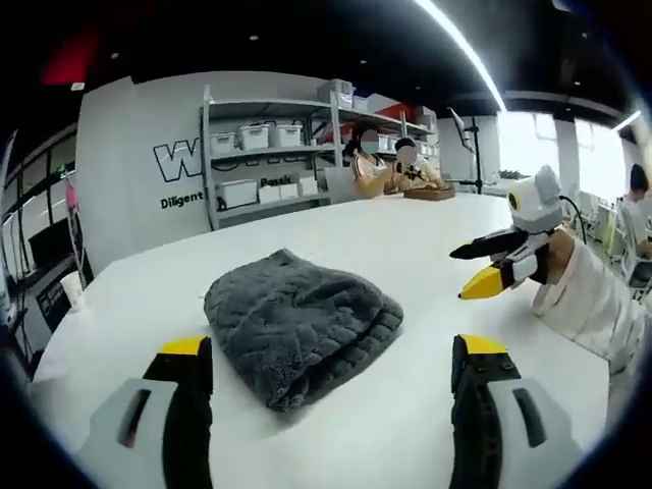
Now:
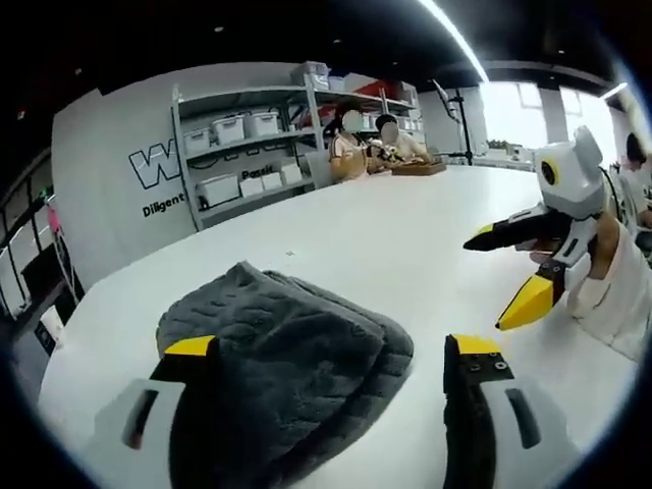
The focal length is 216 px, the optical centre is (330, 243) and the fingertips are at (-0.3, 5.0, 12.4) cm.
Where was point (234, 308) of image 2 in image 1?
[279, 277]
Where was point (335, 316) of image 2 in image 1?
[353, 280]
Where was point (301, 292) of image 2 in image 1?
[329, 269]
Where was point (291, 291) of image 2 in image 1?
[322, 269]
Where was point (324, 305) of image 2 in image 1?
[346, 275]
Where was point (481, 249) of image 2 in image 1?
[463, 257]
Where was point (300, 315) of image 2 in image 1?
[328, 280]
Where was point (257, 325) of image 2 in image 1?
[298, 286]
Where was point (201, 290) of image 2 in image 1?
[249, 266]
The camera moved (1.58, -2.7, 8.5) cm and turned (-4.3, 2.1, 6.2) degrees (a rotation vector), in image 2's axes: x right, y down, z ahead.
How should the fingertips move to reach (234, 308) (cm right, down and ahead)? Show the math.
Match in image 1: (279, 277)
Lens distortion: too large to triangulate
Estimated depth ~ 16.1 cm
Right of the camera ~ -7.9 cm
Down from the camera ~ 5.3 cm
From the fingertips = (right, down, depth) - fingertips = (-7.9, 5.3, 16.1) - (-0.3, 5.0, 12.4) = (-7.6, 0.3, 3.7) cm
Would closing now pinch that exact spot? no
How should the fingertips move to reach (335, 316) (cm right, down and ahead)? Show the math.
Match in image 1: (353, 280)
Lens distortion: small
With the camera's turn undone = (353, 280) rotated by (4.3, -2.1, -6.2) degrees = (348, 261)
Disparity in y = 261 - 316 = -55 px
Pixels from centre = 261 - 243 = 18 px
Depth = (focal length * move down - pixels from centre * move ahead) / disparity = (216 * (-2.7) - 18 * 8.5) / (-55) = (-583.2 - 153) / (-55) = -736.2 / (-55) = 13.4 cm
Right of the camera ~ 0.4 cm
Down from the camera ~ 4.7 cm
From the fingertips = (right, down, depth) - fingertips = (0.4, 4.7, 13.4) - (-0.3, 5.0, 12.4) = (0.7, -0.3, 1.0) cm
Would closing now pinch that exact spot? maybe
